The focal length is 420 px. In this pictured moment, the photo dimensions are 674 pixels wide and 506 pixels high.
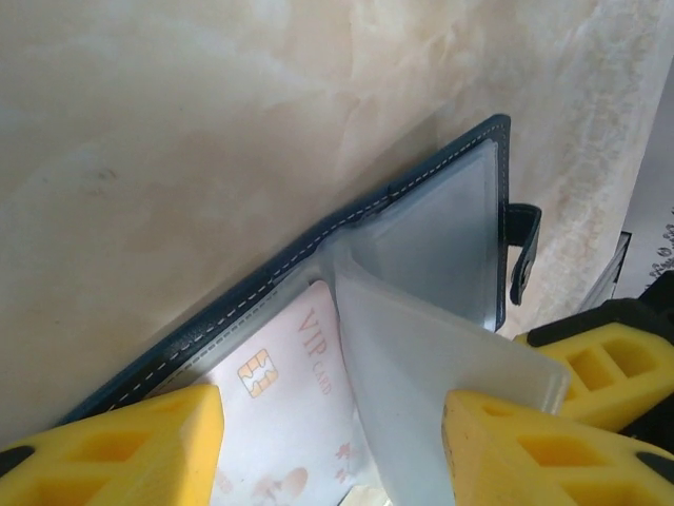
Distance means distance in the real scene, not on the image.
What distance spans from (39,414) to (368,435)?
0.10 meters

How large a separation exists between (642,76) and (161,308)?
416mm

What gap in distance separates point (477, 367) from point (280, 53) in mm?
78

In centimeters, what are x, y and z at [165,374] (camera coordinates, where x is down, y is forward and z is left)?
(2.5, 8.7, 3.5)

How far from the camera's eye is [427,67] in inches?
4.93

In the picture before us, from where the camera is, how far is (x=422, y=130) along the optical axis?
0.438 ft

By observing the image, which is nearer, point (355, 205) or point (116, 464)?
point (116, 464)

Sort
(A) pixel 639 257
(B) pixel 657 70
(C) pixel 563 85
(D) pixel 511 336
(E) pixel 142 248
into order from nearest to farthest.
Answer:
(E) pixel 142 248, (C) pixel 563 85, (D) pixel 511 336, (B) pixel 657 70, (A) pixel 639 257

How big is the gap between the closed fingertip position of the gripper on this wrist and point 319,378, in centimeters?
2.6

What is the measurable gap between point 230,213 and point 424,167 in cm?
7.1

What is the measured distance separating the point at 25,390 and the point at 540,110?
0.735 feet

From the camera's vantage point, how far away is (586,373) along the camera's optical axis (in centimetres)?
11.1

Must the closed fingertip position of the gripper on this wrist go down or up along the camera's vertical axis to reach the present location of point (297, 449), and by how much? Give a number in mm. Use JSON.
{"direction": "down", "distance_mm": 23}

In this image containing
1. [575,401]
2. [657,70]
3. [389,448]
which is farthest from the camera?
[657,70]

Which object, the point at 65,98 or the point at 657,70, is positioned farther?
the point at 657,70

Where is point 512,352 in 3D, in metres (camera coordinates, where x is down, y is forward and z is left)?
(0.018, 0.078, -0.035)

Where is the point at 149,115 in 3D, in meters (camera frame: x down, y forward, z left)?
(-0.025, 0.072, 0.032)

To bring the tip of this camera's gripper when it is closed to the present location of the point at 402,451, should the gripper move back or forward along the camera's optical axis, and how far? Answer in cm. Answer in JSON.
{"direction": "forward", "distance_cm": 3.1}

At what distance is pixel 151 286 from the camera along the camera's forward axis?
0.08 metres

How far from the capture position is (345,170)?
0.11 metres

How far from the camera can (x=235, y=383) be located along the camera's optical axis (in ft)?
0.32

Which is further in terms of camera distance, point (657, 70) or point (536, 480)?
point (657, 70)

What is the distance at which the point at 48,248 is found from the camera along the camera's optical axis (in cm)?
6.7

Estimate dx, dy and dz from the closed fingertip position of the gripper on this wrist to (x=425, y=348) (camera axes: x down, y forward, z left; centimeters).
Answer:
(-1.3, 0.0, -2.1)

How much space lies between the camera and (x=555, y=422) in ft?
0.24

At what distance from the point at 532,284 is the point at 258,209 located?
0.24m

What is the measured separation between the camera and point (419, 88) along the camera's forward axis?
0.13m
